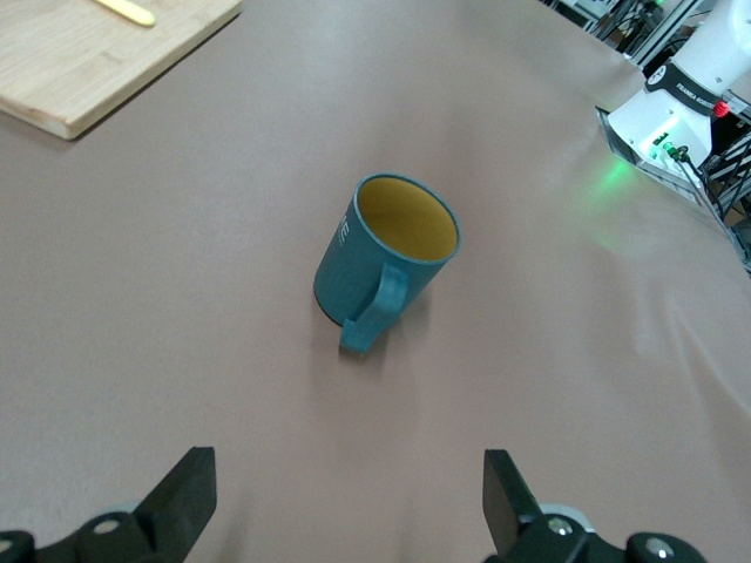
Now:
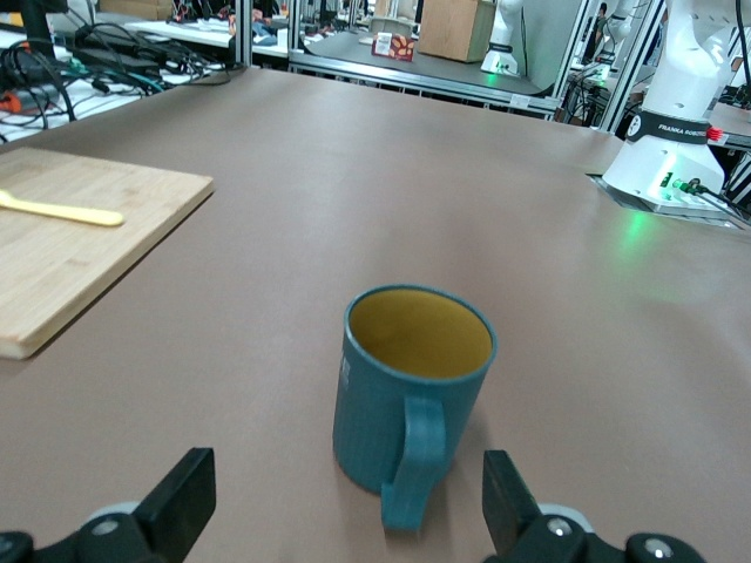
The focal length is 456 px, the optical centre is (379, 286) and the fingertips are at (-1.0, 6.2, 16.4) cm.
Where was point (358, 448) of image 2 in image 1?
[335, 290]
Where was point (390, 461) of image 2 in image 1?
[357, 305]
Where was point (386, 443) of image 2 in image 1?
[359, 292]
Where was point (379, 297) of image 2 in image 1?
[385, 181]
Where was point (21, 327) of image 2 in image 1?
[67, 110]
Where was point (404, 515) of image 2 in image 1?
[358, 341]
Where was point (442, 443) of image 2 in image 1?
[401, 303]
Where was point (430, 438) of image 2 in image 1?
[394, 296]
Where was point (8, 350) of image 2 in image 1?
[57, 128]
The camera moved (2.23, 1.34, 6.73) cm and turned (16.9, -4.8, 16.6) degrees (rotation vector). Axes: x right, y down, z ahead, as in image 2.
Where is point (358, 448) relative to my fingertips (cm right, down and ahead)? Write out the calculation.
Same point in image 1: (335, 290)
Lens distortion: small
Without the rotation = (335, 290) rotated by (-16.9, 4.8, -16.6) degrees = (395, 434)
Shift in x = 395 − 358 = 37 px
Pixels from centre = 395 − 379 = 16 px
Depth = (focal length × move right − pixels from centre × move ahead) / shift = (456 × 2.23 − 16 × 6.73) / 37 = (1016.88 − 107.68) / 37 = 909.2 / 37 = 24.6 cm
Right of the camera = (x − centre x) × depth / focal length = (358 − 379) × 24.6 / 456 = -1.1 cm
Down from the camera = (y − centre y) × depth / focal length = (448 − 286) × 24.6 / 456 = 8.7 cm
Offset = (right, down, depth) − fingertips = (-1.1, 8.7, 24.6) − (-1.0, 6.2, 16.4) = (-0.1, 2.5, 8.2) cm
Would the fingertips close on that exact spot? no
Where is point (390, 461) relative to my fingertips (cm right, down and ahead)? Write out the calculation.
Same point in image 1: (357, 305)
Lens distortion: small
Without the rotation = (357, 305) rotated by (-16.9, 4.8, -16.6) degrees = (422, 444)
Shift in x = 422 − 390 = 32 px
Pixels from centre = 422 − 379 = 43 px
Depth = (focal length × move right − pixels from centre × move ahead) / shift = (456 × 2.23 − 43 × 6.73) / 32 = (1016.88 − 289.39) / 32 = 727.49 / 32 = 22.7 cm
Right of the camera = (x − centre x) × depth / focal length = (390 − 379) × 22.7 / 456 = 0.5 cm
Down from the camera = (y − centre y) × depth / focal length = (461 − 286) × 22.7 / 456 = 8.7 cm
Offset = (right, down, depth) − fingertips = (0.5, 8.7, 22.7) − (-1.0, 6.2, 16.4) = (1.5, 2.5, 6.3) cm
Would the fingertips close on that exact spot? no
